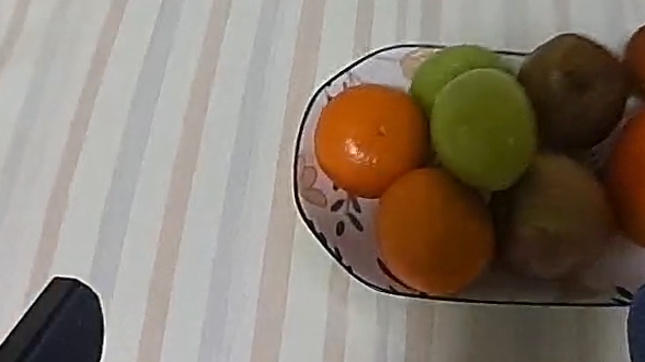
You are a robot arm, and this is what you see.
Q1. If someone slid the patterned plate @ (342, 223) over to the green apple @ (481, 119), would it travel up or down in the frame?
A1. up

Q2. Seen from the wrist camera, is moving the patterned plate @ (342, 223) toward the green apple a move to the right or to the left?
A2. right

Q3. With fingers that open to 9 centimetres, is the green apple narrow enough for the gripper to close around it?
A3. yes

